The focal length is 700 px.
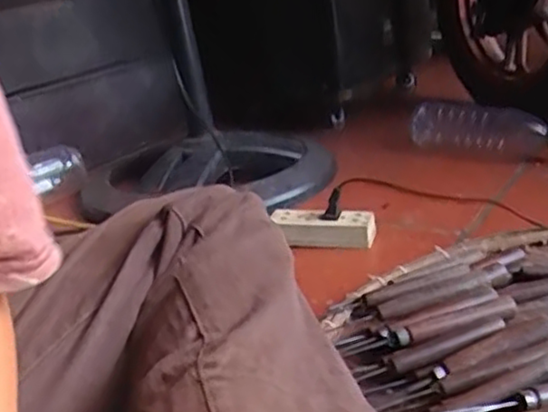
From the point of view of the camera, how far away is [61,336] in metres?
0.44

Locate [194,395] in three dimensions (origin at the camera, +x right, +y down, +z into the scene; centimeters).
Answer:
(-4.2, 9.9, 36.5)

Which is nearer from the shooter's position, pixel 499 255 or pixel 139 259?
pixel 139 259

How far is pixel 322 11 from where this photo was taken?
4.189ft

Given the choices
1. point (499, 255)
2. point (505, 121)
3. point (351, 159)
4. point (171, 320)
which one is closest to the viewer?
point (171, 320)

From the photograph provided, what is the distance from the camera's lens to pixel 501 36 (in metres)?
1.33

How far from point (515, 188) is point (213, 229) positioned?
2.189 feet

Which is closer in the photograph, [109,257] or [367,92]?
[109,257]

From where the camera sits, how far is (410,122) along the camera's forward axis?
1.23 m

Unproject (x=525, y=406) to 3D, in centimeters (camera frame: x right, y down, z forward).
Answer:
(17.1, 13.6, 46.8)

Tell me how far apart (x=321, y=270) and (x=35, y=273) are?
1.948 feet

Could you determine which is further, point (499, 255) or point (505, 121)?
point (505, 121)

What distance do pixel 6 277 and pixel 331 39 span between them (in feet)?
3.56

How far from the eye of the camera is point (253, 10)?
1458 millimetres

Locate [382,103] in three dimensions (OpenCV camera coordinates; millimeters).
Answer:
(222, -210, 1414)

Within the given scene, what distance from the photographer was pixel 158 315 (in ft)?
1.46

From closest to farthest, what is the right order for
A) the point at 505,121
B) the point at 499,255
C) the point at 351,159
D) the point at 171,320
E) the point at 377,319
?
the point at 171,320 < the point at 377,319 < the point at 499,255 < the point at 505,121 < the point at 351,159

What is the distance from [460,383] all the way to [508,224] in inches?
12.88

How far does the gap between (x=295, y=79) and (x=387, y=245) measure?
2.101 ft

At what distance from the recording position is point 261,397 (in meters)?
0.37

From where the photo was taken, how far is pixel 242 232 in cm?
51.7

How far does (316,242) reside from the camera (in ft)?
2.84

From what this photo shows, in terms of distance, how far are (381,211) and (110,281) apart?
555mm
